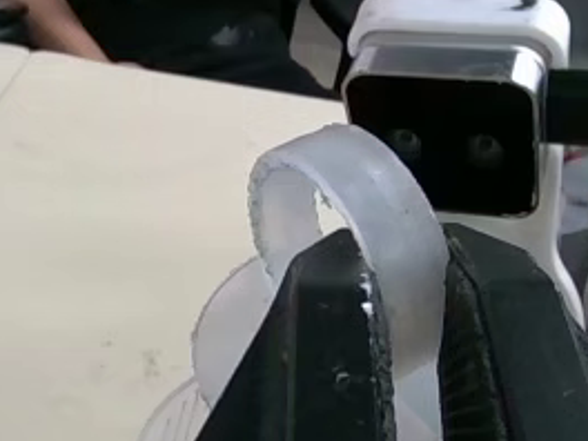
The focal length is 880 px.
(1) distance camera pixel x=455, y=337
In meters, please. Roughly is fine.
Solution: 0.08 meters
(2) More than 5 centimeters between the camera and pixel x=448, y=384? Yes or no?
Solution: Yes
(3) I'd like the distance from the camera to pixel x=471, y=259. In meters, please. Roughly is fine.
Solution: 0.09 meters
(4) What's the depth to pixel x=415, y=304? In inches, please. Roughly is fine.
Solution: 4 inches
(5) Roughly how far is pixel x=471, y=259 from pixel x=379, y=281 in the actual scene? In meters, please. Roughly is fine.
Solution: 0.01 meters
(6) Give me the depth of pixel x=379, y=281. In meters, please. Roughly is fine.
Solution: 0.09 meters
